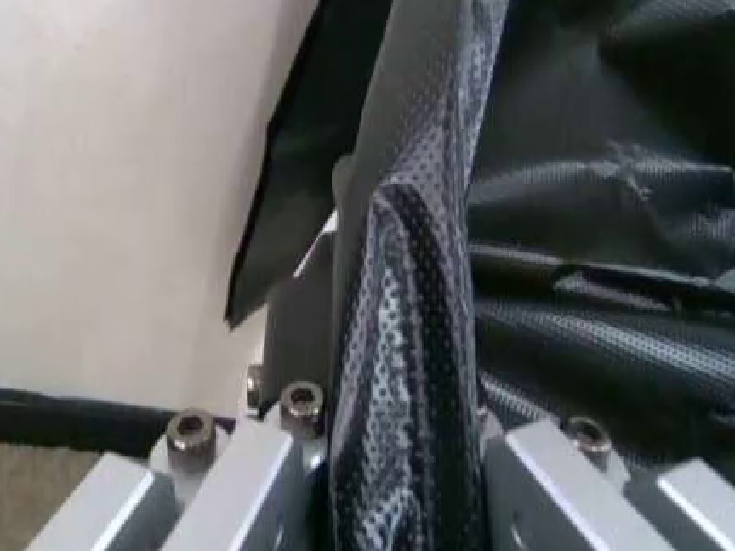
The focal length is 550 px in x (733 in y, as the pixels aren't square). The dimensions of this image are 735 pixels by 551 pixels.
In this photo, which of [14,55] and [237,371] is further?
[237,371]

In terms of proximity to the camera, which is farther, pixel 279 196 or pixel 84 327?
pixel 84 327

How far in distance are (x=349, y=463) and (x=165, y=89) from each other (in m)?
0.30

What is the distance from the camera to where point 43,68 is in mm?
308

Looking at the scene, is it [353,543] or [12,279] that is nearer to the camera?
[353,543]

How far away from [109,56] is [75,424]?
0.841ft

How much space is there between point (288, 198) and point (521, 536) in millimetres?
263

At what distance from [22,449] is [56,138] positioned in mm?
233

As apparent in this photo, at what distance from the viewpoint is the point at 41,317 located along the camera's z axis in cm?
39.1

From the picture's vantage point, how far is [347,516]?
8.5 centimetres

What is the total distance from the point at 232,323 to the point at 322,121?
11.9 cm

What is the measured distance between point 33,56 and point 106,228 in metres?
0.10

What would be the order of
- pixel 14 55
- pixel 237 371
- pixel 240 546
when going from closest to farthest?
pixel 240 546 → pixel 14 55 → pixel 237 371

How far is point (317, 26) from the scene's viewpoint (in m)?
0.27

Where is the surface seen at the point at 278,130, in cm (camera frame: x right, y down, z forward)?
(-5.0, -6.0, 30.0)

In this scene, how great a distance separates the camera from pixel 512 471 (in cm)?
8.3

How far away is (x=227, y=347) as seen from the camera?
466 mm

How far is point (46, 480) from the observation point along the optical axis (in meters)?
0.44

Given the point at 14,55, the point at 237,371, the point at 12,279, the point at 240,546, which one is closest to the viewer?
the point at 240,546

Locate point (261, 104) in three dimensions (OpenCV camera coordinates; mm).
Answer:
(-72, -86, 365)

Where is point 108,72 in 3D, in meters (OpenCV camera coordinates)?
(-0.159, -0.094, 0.322)

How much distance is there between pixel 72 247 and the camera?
371 mm

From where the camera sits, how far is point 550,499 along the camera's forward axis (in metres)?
0.07
